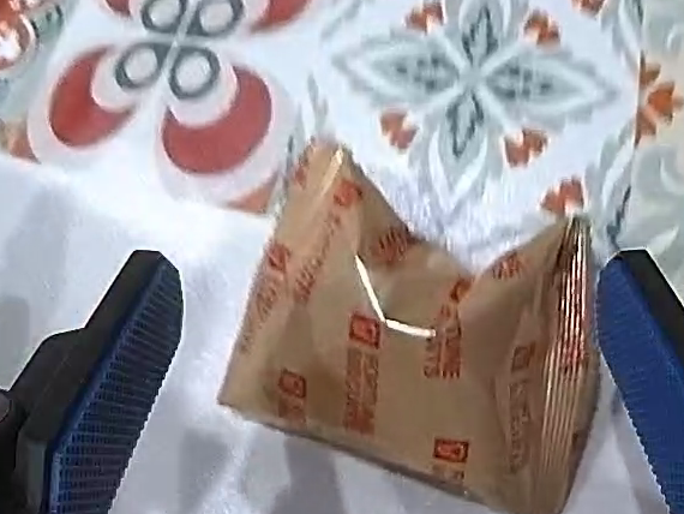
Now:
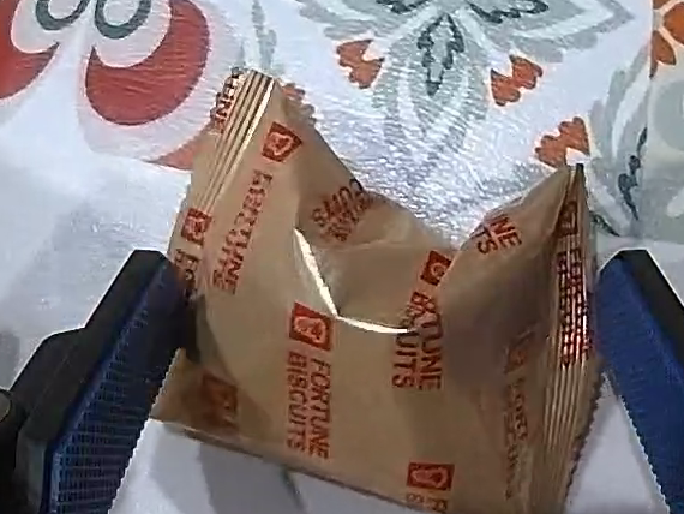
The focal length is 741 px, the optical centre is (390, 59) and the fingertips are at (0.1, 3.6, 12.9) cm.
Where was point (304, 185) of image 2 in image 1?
[363, 226]
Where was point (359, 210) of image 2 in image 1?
[406, 245]
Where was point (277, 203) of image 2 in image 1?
[343, 238]
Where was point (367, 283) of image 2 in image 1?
[408, 299]
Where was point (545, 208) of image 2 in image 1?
[546, 248]
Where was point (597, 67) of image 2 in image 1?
[591, 137]
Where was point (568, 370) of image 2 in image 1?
[566, 377]
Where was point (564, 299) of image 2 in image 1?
[563, 320]
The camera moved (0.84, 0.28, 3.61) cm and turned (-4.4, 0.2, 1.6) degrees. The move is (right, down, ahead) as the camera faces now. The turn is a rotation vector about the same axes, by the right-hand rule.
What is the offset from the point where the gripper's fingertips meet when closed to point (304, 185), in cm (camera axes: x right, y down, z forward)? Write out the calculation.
Same point in image 1: (363, 226)
Lens distortion: small
Corrected for the turn = (363, 226) rotated by (4.4, -0.2, -1.6) degrees = (365, 168)
Shift in x = 365 - 304 = 61 px
Pixels from centre = 365 - 390 = -25 px
Depth = (focal length · move right - pixels from centre · move ahead) / shift = (741 · 0.84 - (-25) · 3.61) / 61 = (622.44 - (-90.25)) / 61 = 712.69 / 61 = 11.7 cm
Right of the camera = (x - centre x) · depth / focal length = (304 - 390) · 11.7 / 741 = -1.4 cm
Down from the camera = (y - centre y) · depth / focal length = (185 - 59) · 11.7 / 741 = 2.0 cm
From the fingertips = (right, down, depth) - fingertips = (-1.4, 2.0, 11.7) - (0.1, 3.6, 12.9) = (-1.5, -1.6, -1.2) cm
Would closing now pinch that exact spot? no
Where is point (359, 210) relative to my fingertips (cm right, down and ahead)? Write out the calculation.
Same point in image 1: (406, 245)
Lens distortion: small
Corrected for the turn = (406, 245) rotated by (4.4, -0.2, -1.6) degrees = (407, 185)
Shift in x = 407 - 359 = 48 px
Pixels from centre = 407 - 390 = 17 px
Depth = (focal length · move right - pixels from centre · move ahead) / shift = (741 · 0.84 - 17 · 3.61) / 48 = (622.44 - 61.37) / 48 = 561.07 / 48 = 11.7 cm
Right of the camera = (x - centre x) · depth / focal length = (359 - 390) · 11.7 / 741 = -0.5 cm
Down from the camera = (y - centre y) · depth / focal length = (210 - 59) · 11.7 / 741 = 2.4 cm
From the fingertips = (right, down, depth) - fingertips = (-0.5, 2.4, 11.7) - (0.1, 3.6, 12.9) = (-0.6, -1.2, -1.2) cm
Would closing now pinch that exact spot? maybe
